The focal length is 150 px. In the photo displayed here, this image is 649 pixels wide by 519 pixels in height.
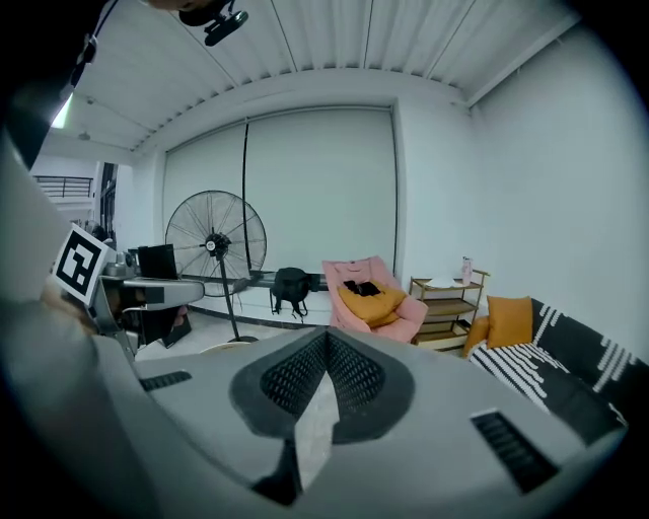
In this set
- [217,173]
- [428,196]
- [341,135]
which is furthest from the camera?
[217,173]

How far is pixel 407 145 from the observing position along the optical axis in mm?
1287

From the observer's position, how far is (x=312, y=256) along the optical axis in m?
1.79

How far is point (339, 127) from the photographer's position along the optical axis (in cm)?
152.7

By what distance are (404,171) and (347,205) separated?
2.340 ft

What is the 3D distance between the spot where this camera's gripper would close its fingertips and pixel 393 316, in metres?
1.30

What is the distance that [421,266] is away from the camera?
144.8 cm

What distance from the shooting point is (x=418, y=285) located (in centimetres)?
129.5

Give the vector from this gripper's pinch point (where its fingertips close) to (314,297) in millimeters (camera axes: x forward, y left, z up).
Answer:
(1690, 128, -508)

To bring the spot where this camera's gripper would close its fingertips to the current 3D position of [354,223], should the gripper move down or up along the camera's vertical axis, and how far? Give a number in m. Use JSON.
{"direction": "up", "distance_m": 0.370}

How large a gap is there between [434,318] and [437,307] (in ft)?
1.09

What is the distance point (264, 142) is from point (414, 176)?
1.84 metres

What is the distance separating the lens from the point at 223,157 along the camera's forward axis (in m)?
1.72

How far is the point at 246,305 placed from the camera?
1743 millimetres

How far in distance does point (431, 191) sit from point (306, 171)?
1388mm

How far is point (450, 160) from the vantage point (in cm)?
124.5

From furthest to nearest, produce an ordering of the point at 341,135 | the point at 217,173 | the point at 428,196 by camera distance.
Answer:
the point at 217,173
the point at 341,135
the point at 428,196

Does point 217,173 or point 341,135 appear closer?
point 341,135

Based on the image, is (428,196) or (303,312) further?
(303,312)

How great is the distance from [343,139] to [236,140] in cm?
146.9

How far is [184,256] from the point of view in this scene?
40.45 inches

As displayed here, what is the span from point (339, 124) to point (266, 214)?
1428mm

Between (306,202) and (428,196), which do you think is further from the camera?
(306,202)

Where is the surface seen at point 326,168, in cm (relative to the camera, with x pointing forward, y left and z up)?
(162.4, 0.0, 95.2)

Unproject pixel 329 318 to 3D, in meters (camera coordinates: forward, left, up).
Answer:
(1.669, -0.035, -0.780)

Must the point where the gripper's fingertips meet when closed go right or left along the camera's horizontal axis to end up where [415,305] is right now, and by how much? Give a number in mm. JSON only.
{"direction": "right", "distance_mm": 731}

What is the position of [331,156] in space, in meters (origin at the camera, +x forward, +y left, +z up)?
(1.597, -0.059, 1.100)
